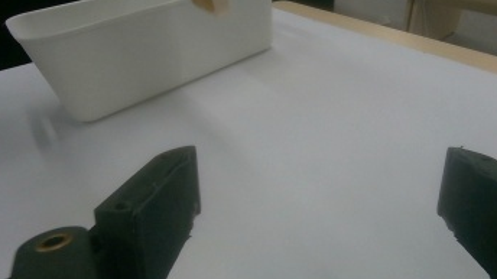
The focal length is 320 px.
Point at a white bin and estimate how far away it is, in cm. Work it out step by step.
Pixel: (150, 39)
Opposite edges: (40, 72), (271, 7)
Span in pixels = √((271 − 40)² + (72 − 7)²) = 240 px
True span ≈ 26.1 cm
Distance from the camera = focal length × true span ÷ span in pixels = 320 × 26.1 ÷ 240 = 34.8 cm
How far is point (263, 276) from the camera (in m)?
0.192
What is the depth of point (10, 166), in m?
0.281
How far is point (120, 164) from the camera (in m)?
0.277
